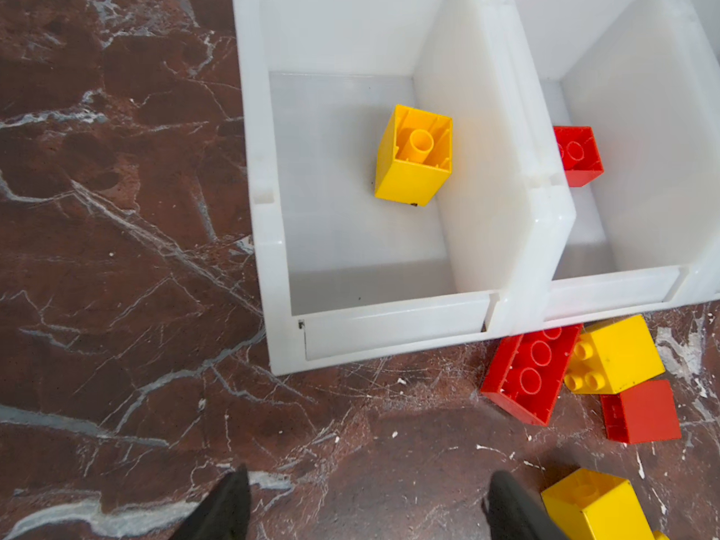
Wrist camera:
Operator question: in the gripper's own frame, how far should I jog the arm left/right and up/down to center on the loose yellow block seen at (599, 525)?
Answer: right by 11.0 centimeters, down by 9.0 centimeters
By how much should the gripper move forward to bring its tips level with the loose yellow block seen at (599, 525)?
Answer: 4.6 centimeters
